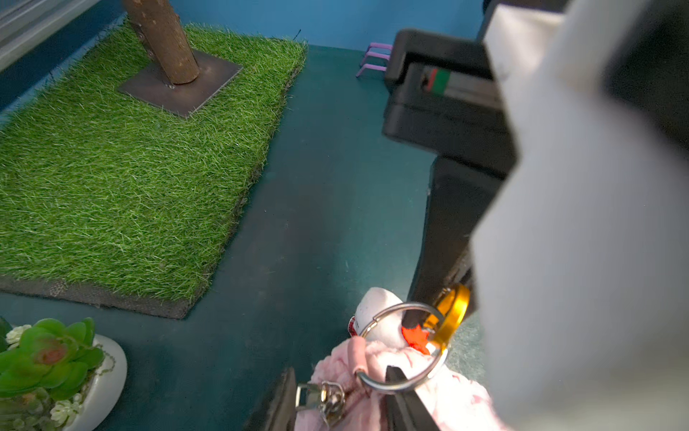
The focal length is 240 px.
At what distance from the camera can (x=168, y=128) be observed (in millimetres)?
328

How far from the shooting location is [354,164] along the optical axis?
0.331m

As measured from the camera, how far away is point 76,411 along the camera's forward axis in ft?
0.498

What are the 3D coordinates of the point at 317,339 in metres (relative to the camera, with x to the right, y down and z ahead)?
(-0.025, 0.110, 0.221)

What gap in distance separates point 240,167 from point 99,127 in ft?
0.654

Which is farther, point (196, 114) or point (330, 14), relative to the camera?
point (330, 14)

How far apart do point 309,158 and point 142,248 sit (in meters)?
0.210

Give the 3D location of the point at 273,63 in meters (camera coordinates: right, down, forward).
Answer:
(-0.118, -0.233, 0.413)

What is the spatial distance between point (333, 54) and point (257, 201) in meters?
0.319

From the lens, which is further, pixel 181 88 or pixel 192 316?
pixel 181 88

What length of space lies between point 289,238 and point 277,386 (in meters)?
0.200

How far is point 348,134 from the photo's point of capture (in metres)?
0.359

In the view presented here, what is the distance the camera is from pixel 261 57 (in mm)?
423

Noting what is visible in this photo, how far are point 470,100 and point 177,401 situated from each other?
0.274 meters

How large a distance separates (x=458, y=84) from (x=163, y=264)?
0.927 ft

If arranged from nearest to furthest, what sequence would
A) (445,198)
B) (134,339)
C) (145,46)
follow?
(445,198) < (134,339) < (145,46)

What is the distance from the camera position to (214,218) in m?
0.268

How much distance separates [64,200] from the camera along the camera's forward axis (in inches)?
10.36

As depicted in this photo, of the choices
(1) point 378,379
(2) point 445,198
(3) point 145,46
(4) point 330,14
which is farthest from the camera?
(4) point 330,14

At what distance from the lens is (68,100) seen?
339 mm

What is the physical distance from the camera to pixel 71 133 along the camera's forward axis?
0.311m

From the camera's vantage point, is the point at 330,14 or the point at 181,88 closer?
the point at 181,88

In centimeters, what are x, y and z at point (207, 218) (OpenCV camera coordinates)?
(-15.3, 0.4, 26.6)
